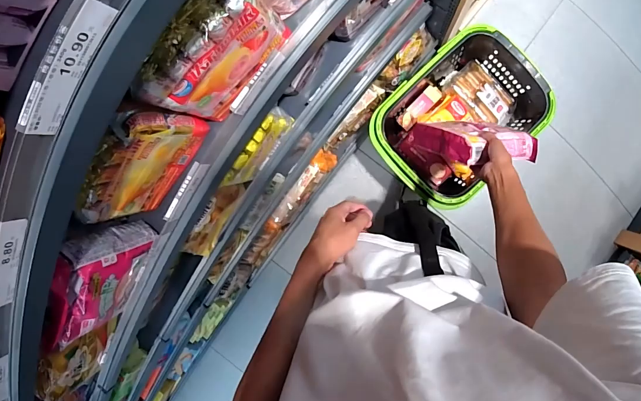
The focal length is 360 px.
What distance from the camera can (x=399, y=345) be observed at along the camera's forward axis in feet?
0.889

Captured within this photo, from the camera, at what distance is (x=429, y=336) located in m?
0.276

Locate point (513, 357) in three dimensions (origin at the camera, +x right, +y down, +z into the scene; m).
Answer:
(0.144, 0.117, 0.226)

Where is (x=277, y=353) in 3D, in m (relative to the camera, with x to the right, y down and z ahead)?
(-0.055, 0.182, 0.407)

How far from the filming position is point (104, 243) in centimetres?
40.9

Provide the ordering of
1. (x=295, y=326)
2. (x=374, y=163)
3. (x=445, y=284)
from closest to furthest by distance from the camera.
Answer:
(x=445, y=284) → (x=295, y=326) → (x=374, y=163)

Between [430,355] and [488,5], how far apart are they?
1527 mm

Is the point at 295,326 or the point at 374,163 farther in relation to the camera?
the point at 374,163

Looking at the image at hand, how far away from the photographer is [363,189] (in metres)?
1.454

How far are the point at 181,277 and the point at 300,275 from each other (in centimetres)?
49.0

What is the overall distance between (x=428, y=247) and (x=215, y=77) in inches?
13.62

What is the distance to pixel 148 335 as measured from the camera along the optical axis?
0.885 metres

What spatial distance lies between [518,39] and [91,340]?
172.3 centimetres

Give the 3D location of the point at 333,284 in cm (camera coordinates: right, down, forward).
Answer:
(1.5, 10.2, 43.3)

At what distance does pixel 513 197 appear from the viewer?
50.2 cm

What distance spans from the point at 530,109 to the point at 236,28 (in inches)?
41.75

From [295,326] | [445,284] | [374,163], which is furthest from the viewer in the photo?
[374,163]

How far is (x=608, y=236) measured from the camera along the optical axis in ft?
4.134

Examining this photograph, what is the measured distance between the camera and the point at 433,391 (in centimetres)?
21.0

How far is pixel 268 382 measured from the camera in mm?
388

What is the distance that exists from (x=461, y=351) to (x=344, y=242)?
0.238 meters

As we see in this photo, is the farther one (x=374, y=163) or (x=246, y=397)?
(x=374, y=163)
